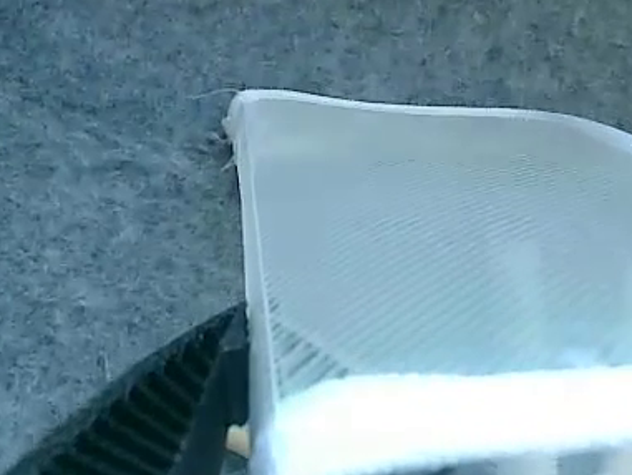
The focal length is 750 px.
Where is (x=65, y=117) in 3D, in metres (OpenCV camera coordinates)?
(-0.092, -0.044, 0.271)

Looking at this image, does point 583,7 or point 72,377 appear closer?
point 72,377

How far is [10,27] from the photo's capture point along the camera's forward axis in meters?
0.274

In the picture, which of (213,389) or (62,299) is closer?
(213,389)

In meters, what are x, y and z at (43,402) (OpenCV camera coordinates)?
(-0.093, 0.057, 0.254)

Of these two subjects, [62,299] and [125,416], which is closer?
[125,416]

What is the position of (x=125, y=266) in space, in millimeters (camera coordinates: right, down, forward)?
(-68, 10, 265)

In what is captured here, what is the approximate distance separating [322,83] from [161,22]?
6.6cm

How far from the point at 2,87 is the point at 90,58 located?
34 millimetres

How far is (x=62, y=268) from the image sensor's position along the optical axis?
10.33 inches

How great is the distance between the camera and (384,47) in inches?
11.38

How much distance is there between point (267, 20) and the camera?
0.937ft

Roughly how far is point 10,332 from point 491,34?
211mm

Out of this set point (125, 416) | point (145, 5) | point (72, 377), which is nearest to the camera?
point (125, 416)

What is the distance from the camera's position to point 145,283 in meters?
0.265

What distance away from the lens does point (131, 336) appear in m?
0.261

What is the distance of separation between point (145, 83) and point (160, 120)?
0.050ft

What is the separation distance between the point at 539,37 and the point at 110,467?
25.5cm

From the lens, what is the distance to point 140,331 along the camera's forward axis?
0.262 metres

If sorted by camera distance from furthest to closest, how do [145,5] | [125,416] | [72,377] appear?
[145,5], [72,377], [125,416]

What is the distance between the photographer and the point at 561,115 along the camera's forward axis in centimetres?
29.3

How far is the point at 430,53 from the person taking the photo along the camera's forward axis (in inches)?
11.45

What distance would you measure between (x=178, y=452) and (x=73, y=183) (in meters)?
0.187
